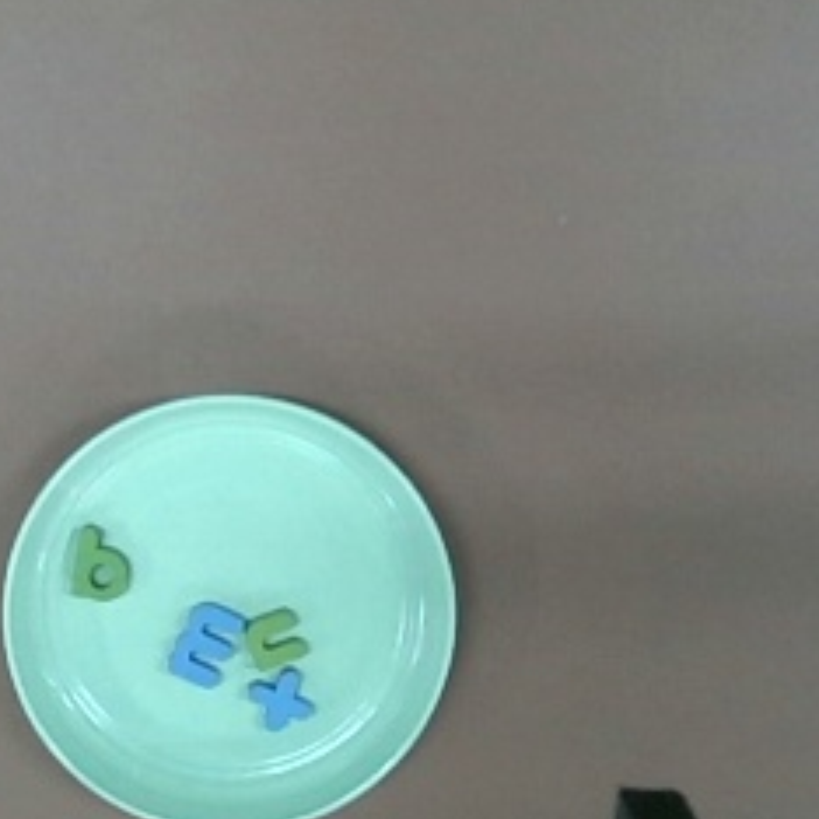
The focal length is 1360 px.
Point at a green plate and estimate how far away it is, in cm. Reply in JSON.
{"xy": [204, 516], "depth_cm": 61.7}
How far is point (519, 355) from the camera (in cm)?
61.8
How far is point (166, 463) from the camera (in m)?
0.614
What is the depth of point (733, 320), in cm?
61.9
